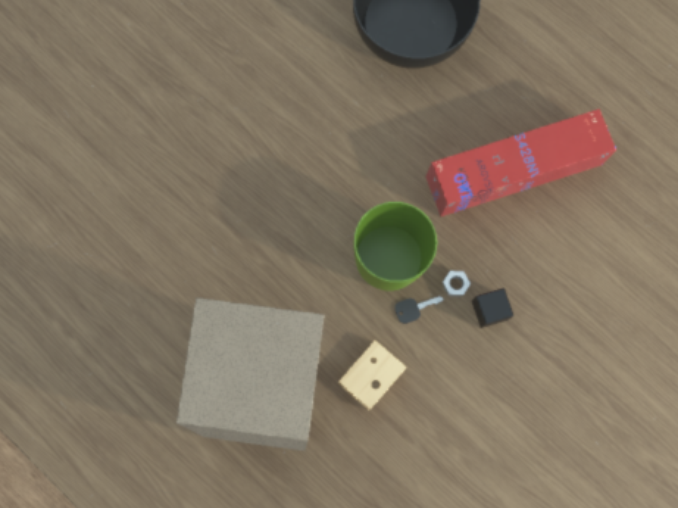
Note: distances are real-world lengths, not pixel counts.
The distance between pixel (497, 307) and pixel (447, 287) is 5.9 cm.
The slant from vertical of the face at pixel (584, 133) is 90 degrees.
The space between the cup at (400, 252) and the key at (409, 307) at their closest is 1.3 cm.
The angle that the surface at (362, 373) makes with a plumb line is 90 degrees.
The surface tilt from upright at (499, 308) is 90 degrees.
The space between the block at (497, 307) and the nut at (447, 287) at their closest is 1.1 cm.
